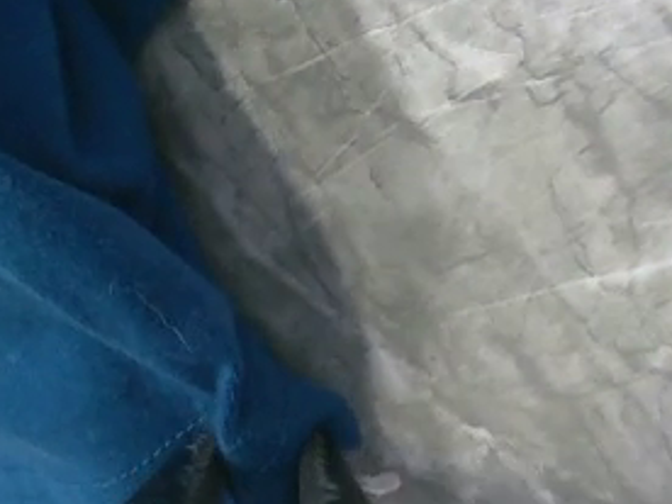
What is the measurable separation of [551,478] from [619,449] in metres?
0.011

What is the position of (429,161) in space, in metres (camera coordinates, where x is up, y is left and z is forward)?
(0.011, -0.012, 0.124)

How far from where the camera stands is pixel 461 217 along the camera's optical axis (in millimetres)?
124

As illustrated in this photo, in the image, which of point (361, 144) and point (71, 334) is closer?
point (361, 144)

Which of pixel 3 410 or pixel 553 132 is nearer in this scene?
pixel 553 132

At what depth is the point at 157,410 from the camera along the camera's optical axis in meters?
0.154

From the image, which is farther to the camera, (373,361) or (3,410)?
(3,410)

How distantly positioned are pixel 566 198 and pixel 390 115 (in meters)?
0.025

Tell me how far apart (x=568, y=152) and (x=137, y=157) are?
0.206 feet

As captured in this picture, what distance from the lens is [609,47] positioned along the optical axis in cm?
10.6

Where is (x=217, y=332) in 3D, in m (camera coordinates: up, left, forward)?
(-0.012, 0.017, 0.138)

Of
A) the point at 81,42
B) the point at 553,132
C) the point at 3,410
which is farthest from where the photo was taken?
the point at 3,410

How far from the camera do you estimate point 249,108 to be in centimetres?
13.9

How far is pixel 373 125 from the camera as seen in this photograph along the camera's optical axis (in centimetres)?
12.7

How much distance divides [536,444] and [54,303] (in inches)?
2.76

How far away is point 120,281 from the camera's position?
13.3 centimetres

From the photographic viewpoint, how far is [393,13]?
0.121 m

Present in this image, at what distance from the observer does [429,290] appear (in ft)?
0.428

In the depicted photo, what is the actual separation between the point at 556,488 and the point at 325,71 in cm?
6.4

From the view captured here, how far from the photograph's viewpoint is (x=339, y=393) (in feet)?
0.479

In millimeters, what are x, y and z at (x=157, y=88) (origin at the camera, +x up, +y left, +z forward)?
(25, 28, 149)

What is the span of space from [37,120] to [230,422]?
0.051 m

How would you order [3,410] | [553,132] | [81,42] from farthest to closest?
[3,410], [81,42], [553,132]
